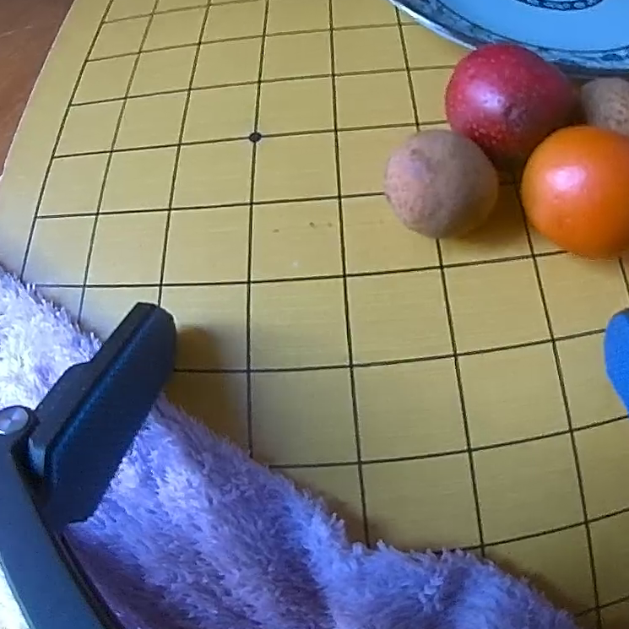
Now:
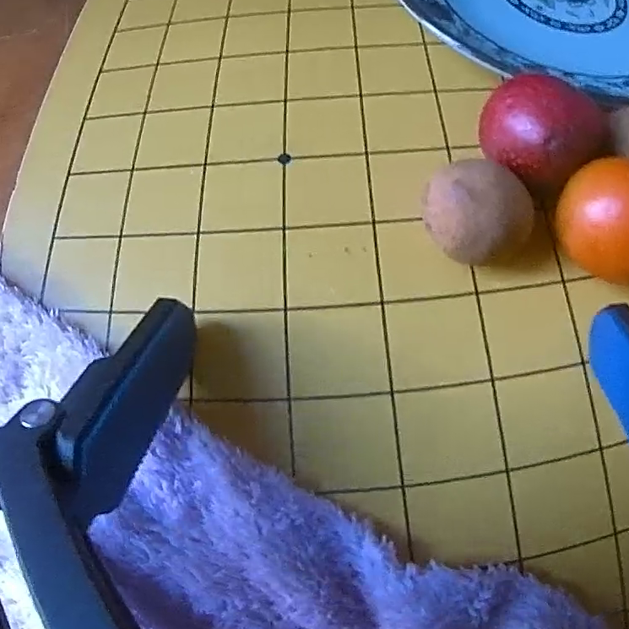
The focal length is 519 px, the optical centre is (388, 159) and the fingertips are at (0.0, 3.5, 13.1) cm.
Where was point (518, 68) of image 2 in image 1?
[489, 43]
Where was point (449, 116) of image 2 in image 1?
[420, 92]
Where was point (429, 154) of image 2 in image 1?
[398, 130]
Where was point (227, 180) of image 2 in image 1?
[200, 158]
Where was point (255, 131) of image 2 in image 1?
[229, 111]
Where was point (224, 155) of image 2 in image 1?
[198, 135]
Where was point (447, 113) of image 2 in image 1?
[419, 90]
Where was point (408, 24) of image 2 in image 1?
[383, 6]
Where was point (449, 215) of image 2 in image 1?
[407, 186]
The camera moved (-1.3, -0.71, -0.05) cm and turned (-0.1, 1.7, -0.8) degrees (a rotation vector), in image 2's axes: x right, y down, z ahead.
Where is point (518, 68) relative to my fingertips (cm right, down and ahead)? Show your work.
In image 1: (489, 43)
Lens distortion: small
Without the rotation = (489, 43) rotated by (0.1, -1.7, 0.8) degrees = (475, 44)
Disparity in x = 475 - 518 = -43 px
Pixels from centre = 475 - 388 = 87 px
Depth = (focal length × move right - pixels from centre × move ahead) / disparity = (519 × (-1.3) - 87 × (-0.05)) / (-43) = (-674.7 - (-4.35)) / (-43) = -670.35 / (-43) = 15.6 cm
Right of the camera = (x - centre x) × depth / focal length = (518 - 388) × 15.6 / 519 = 3.9 cm
Down from the camera = (y - centre y) × depth / focal length = (68 - 159) × 15.6 / 519 = -2.7 cm
From the fingertips = (right, down, depth) - fingertips = (3.9, -2.7, 15.6) - (0.0, 3.5, 13.1) = (3.9, -6.2, 2.5) cm
Between the fingers? no
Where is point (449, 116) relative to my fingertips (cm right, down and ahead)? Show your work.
In image 1: (420, 92)
Lens distortion: small
Without the rotation = (420, 92) rotated by (0.1, -1.7, 0.8) degrees = (406, 92)
Disparity in x = 406 - 449 = -43 px
Pixels from centre = 406 - 388 = 18 px
Depth = (focal length × move right - pixels from centre × move ahead) / disparity = (519 × (-1.3) - 18 × (-0.05)) / (-43) = (-674.7 - (-0.9)) / (-43) = -673.8 / (-43) = 15.7 cm
Right of the camera = (x - centre x) × depth / focal length = (449 - 388) × 15.7 / 519 = 1.8 cm
Down from the camera = (y - centre y) × depth / focal length = (116 - 159) × 15.7 / 519 = -1.3 cm
From the fingertips = (right, down, depth) - fingertips = (1.8, -1.3, 15.7) - (0.0, 3.5, 13.1) = (1.8, -4.8, 2.6) cm
Between the fingers? no
